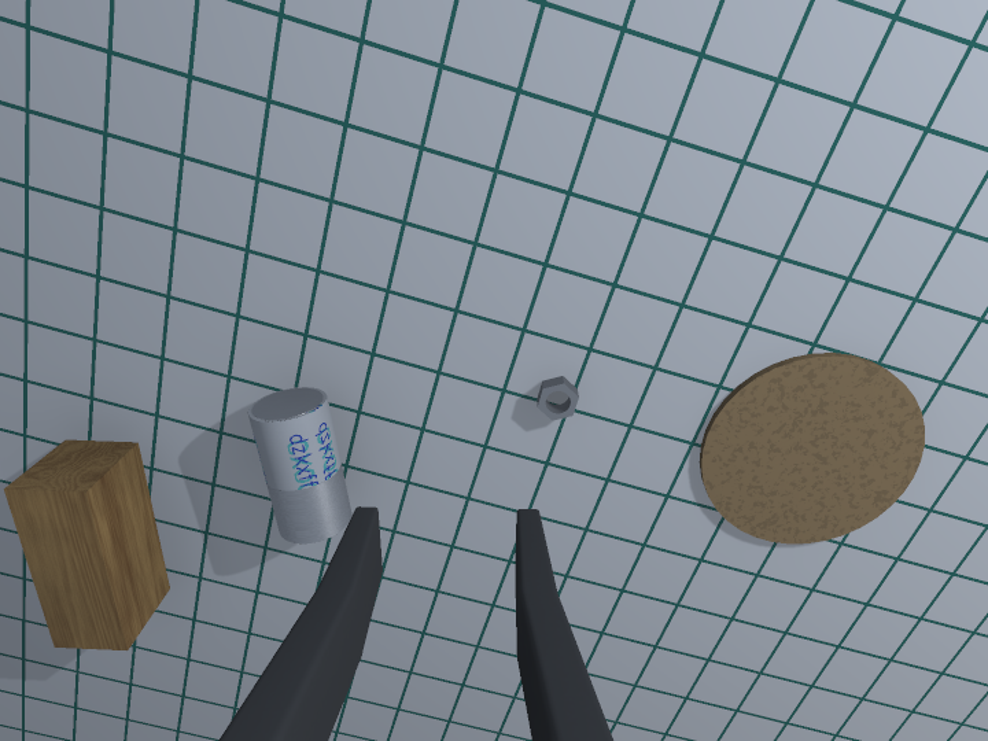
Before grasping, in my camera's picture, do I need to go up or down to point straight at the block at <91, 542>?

Head down to aim at the block at <91, 542>.

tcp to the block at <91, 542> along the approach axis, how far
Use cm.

12.0 centimetres forward.

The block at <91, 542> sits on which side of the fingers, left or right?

Left for the block at <91, 542>.

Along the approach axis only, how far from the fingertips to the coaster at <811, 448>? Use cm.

15.0 centimetres along the approach axis.

